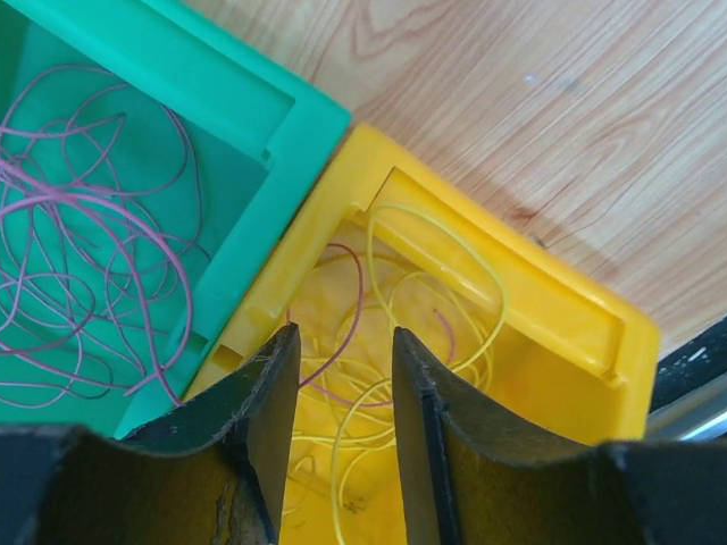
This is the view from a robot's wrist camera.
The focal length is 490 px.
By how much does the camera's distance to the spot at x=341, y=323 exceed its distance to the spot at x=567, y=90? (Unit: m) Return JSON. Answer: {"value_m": 0.050}
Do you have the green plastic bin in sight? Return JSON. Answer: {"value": true}
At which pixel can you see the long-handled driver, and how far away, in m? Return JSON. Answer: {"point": null, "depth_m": null}
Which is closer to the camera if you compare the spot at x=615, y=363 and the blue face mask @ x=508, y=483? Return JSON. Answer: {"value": null}
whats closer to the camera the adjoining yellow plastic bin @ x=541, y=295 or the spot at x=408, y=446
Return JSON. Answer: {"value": "spot at x=408, y=446"}
